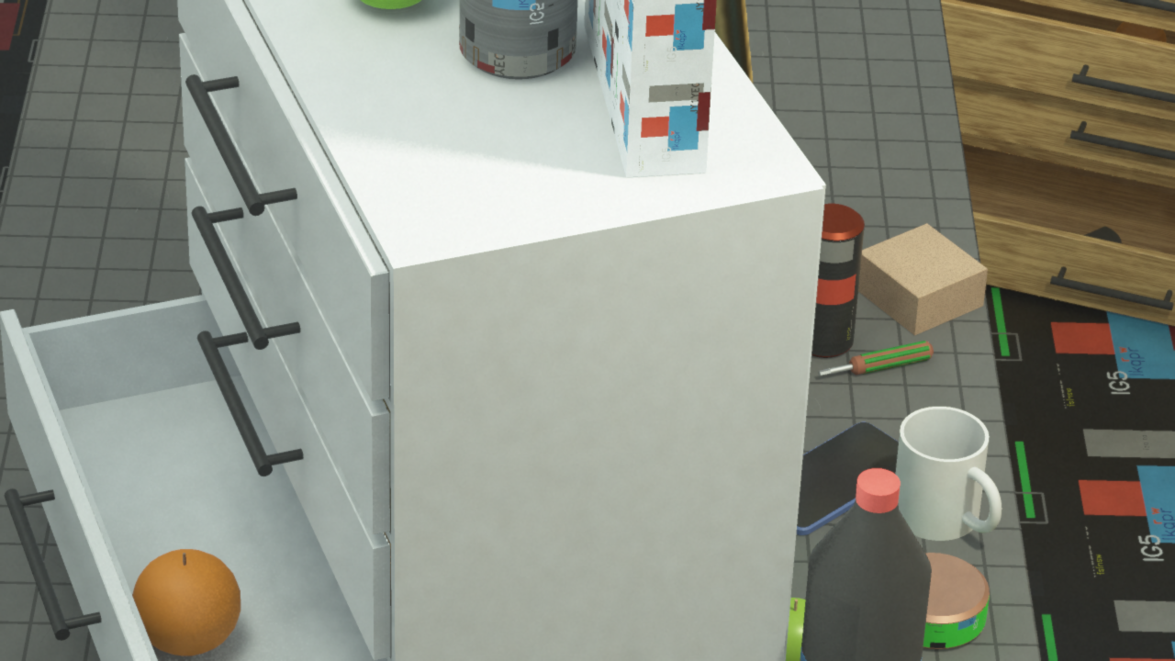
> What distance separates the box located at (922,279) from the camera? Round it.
3.1 metres.
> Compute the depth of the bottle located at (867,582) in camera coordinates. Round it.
2.5 metres.
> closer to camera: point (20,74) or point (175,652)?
Point (175,652).
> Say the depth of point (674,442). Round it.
2.4 metres.
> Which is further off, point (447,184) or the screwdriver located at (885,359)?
The screwdriver located at (885,359).
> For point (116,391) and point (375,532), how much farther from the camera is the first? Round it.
0.5 metres.
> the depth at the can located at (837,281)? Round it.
3.1 metres.
